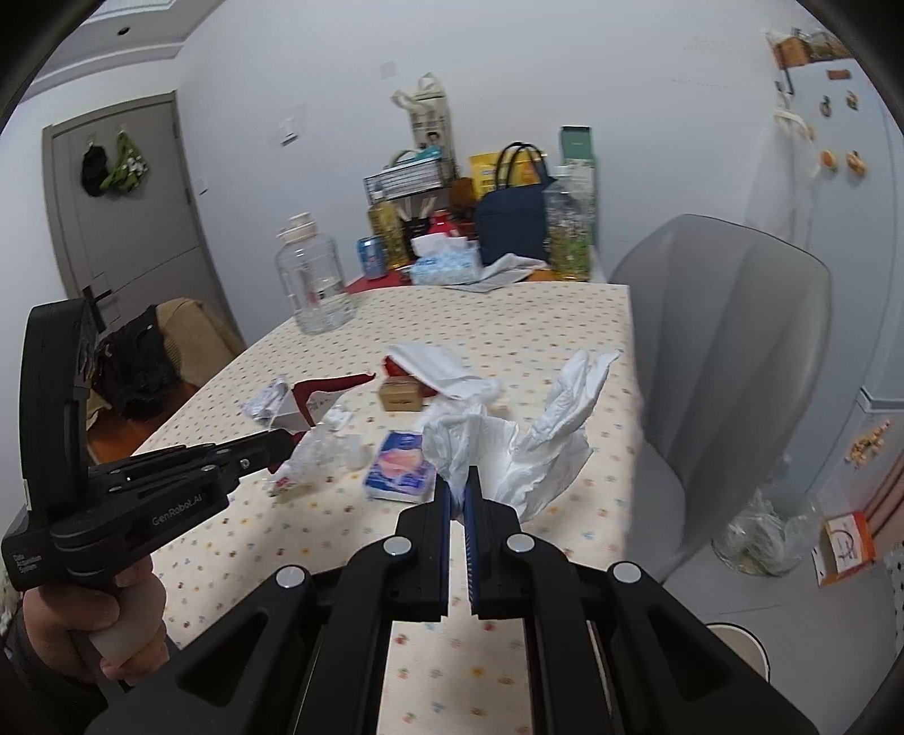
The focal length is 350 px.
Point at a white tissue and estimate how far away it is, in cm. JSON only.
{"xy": [434, 366], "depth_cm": 34.1}
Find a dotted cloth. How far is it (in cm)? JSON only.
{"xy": [456, 674], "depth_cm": 15.3}
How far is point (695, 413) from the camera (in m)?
0.512
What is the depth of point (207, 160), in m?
1.150
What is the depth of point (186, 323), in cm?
64.5
